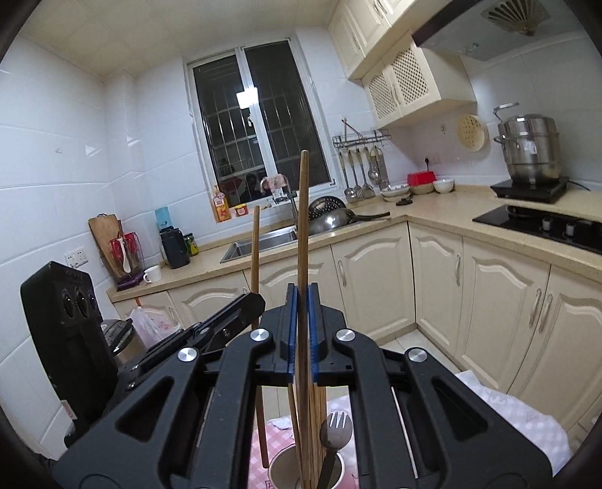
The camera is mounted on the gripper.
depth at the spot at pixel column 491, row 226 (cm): 61.9
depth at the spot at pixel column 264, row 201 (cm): 164.5
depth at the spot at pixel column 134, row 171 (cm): 123.7
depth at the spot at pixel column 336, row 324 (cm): 8.8
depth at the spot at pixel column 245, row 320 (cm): 14.1
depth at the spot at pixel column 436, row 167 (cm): 147.8
